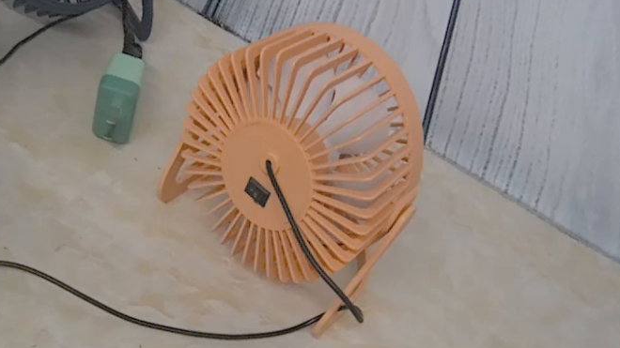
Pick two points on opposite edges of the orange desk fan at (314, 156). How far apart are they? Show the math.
True size ≈ 13.6 cm
Opposite edges: (199, 82), (410, 219)
Size in the image = √((410 − 199)² + (219 − 82)²) = 252 px
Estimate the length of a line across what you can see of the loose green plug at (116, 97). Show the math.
True size ≈ 5.8 cm
Opposite edges: (108, 141), (126, 52)
Size in the image = √((126 − 108)² + (141 − 52)²) = 91 px
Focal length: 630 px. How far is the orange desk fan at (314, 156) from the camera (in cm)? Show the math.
Distance = focal length × true size / size in the image = 630 × 13.6 / 252 = 34.0 cm
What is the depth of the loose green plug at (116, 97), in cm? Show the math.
Distance = focal length × true size / size in the image = 630 × 5.8 / 91 = 40.2 cm
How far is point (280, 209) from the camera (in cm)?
34.8
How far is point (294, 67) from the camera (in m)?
0.31
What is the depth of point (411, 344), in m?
0.40
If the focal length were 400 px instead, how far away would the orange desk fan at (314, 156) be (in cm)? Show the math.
Distance = focal length × true size / size in the image = 400 × 13.6 / 252 = 21.6 cm
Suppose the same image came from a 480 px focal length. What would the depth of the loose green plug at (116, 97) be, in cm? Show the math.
Distance = focal length × true size / size in the image = 480 × 5.8 / 91 = 30.6 cm
